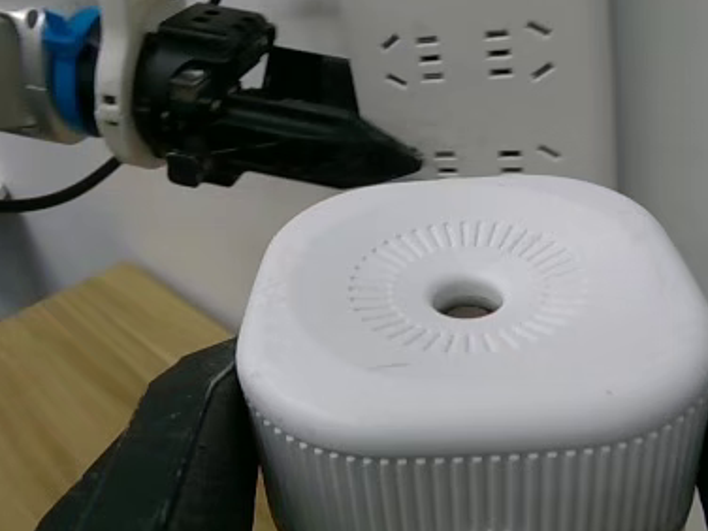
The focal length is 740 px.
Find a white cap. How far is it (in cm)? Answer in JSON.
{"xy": [479, 479], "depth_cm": 7.1}
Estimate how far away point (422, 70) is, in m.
0.25
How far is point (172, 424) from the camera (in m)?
0.07
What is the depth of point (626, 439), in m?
0.07
